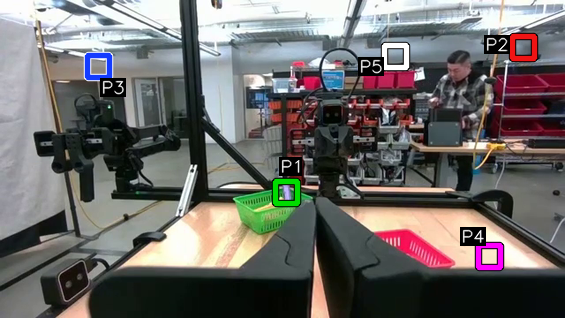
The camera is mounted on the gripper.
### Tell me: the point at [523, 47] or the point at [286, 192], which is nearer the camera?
the point at [286, 192]

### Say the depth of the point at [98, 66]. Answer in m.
around 4.52 metres

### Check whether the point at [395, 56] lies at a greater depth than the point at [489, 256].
yes

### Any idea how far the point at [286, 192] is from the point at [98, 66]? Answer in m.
around 5.10 metres

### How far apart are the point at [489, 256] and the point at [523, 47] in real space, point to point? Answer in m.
around 5.11 metres

